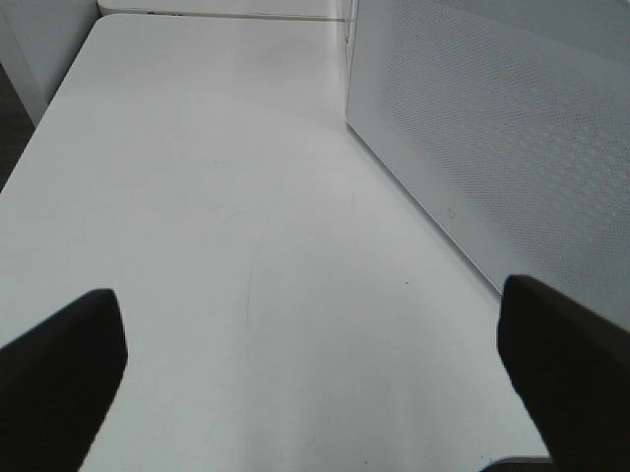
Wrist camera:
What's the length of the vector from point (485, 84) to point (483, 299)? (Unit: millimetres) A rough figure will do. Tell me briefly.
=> Close to 181 mm.
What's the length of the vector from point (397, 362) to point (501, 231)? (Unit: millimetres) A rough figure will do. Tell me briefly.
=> Close to 130 mm.
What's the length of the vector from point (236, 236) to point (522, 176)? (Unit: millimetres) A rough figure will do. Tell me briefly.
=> Close to 247 mm.
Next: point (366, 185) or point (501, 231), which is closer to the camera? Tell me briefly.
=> Point (501, 231) sits closer.
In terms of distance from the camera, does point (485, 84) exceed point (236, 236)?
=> No
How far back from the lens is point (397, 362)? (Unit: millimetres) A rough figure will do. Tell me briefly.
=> Depth: 377 mm.
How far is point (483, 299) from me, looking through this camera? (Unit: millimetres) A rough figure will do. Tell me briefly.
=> Roughly 416 mm.
